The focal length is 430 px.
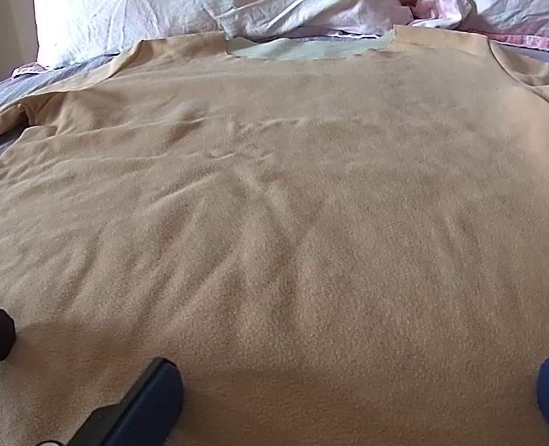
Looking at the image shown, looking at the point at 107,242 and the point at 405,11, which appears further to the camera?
the point at 405,11

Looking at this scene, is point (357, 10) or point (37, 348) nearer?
point (37, 348)

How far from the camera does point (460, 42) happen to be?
0.344 metres

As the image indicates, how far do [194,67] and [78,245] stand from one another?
0.248m

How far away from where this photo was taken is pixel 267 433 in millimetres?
101

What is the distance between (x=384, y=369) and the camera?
111mm

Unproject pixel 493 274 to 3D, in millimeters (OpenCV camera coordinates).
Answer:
(75, 17, 132)

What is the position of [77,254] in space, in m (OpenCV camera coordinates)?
(-0.088, 0.012, 0.173)

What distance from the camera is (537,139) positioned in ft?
0.628

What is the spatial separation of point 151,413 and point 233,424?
0.077ft

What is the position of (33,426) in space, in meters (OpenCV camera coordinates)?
(-0.081, 0.062, 0.109)

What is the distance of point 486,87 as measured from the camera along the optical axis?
0.870 feet

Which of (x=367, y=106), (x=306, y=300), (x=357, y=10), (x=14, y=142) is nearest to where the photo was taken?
(x=306, y=300)

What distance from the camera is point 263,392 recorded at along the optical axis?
4.40 inches

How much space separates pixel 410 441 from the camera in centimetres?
9.3

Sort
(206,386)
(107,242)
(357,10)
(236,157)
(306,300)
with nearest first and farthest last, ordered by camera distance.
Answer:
(206,386) → (306,300) → (107,242) → (236,157) → (357,10)

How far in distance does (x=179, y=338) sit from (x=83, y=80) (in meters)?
0.379

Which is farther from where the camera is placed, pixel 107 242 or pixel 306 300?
pixel 107 242

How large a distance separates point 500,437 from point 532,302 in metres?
0.051

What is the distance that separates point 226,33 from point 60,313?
1.257ft

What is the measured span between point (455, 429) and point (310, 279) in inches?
2.73

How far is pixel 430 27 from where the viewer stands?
0.393 m

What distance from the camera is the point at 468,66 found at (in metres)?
0.300
